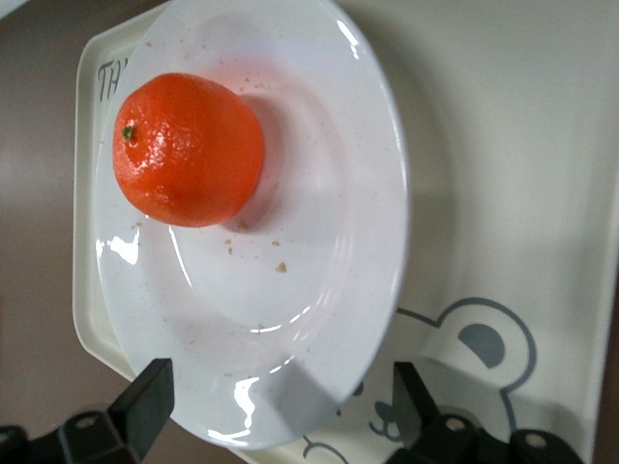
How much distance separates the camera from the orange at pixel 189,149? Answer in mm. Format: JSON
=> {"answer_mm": 160}
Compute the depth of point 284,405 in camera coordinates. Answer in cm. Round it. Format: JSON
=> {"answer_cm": 17}
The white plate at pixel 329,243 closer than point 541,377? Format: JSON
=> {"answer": false}
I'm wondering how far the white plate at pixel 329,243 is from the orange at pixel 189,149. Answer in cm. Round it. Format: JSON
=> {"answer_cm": 7}
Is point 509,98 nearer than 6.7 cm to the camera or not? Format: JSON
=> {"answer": false}
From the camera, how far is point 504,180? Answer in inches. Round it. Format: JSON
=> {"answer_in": 5}
